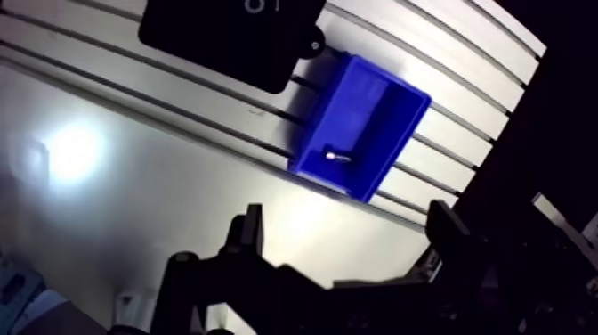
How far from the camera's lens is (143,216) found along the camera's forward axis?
51.0cm

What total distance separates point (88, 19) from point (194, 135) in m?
0.229

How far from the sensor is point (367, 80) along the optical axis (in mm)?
412

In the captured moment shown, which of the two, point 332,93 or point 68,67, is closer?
point 332,93

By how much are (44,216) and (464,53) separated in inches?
29.31

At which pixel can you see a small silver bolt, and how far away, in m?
(338, 157), 0.456 m

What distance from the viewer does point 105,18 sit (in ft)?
1.236

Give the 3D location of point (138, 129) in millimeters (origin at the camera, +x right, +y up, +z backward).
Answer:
(-206, 58, -442)

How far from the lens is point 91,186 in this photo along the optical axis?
1.600 feet

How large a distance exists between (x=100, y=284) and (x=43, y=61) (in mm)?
442

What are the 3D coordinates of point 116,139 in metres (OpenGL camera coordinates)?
(-0.246, 0.046, -0.449)

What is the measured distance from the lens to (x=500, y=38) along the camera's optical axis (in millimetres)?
371

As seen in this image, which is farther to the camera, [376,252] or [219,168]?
[376,252]

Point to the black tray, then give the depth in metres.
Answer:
[232,36], 0.387 metres

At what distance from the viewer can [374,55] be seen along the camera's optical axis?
1.305 feet

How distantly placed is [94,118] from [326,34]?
1.113 ft

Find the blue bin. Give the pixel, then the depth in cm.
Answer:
[365,126], 44.0 cm

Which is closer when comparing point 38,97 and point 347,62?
point 347,62

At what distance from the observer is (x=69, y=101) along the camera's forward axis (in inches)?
16.55

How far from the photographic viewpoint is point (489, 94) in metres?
0.410
